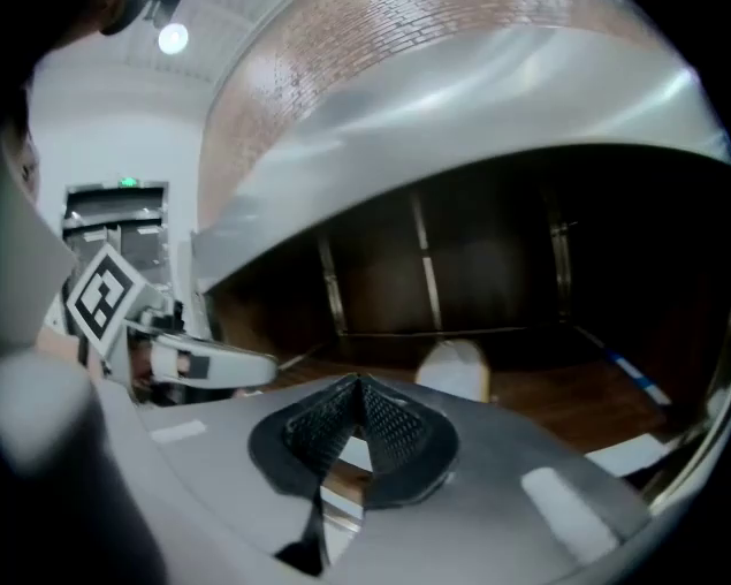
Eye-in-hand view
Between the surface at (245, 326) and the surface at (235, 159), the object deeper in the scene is the surface at (235, 159).
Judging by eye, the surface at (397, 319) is 54.9 cm from the camera.
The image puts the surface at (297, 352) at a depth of 50.3 cm.
